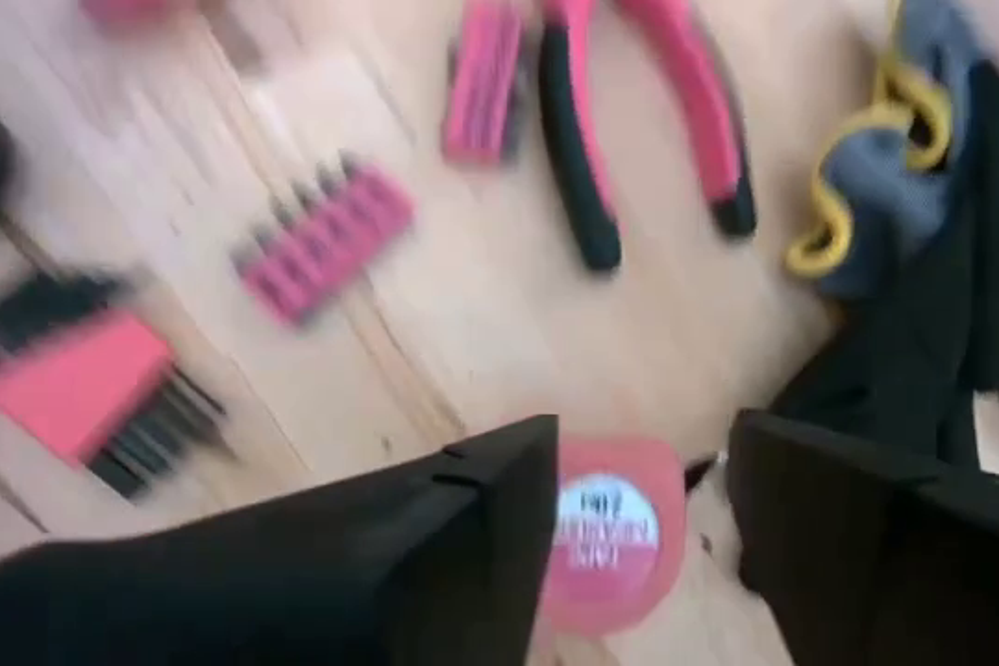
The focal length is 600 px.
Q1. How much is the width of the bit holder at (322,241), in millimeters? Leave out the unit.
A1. 29

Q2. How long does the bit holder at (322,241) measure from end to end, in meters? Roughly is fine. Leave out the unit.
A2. 0.05

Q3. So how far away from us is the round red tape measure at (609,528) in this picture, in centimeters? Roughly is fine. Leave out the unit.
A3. 18

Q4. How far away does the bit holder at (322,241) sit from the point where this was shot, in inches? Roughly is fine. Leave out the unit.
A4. 7

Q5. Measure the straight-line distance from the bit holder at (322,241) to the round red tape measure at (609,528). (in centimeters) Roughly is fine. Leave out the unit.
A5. 12

